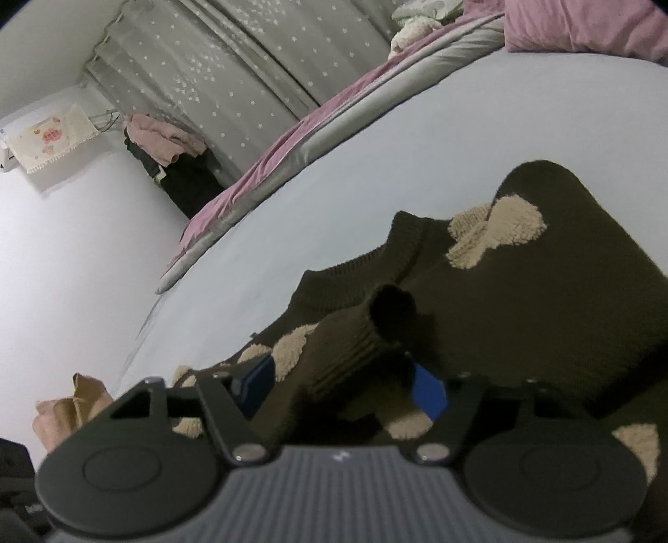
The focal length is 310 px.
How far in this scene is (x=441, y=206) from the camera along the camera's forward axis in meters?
0.28

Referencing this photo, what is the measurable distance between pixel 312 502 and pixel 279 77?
2444 millimetres

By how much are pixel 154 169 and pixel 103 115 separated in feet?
2.84

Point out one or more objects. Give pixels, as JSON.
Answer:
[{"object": "ribbed sleeve cuff", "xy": [376, 326]}]

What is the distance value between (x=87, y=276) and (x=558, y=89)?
2.31 m

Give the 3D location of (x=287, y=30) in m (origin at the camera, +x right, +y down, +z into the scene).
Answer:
(-0.384, -1.826, 1.617)

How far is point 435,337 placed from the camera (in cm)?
15.7

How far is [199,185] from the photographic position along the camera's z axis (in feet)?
7.47

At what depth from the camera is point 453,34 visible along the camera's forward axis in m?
0.60

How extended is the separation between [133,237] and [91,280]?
1.710ft

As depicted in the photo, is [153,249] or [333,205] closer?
[333,205]

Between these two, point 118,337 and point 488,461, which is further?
point 118,337

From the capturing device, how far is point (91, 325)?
4.688ft

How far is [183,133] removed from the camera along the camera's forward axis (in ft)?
6.88

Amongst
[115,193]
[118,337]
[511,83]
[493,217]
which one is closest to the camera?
[493,217]

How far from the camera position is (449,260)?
20.6cm

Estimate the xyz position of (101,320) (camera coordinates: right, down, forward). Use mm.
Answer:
(-1497, 211, 1505)

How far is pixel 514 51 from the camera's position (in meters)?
0.48
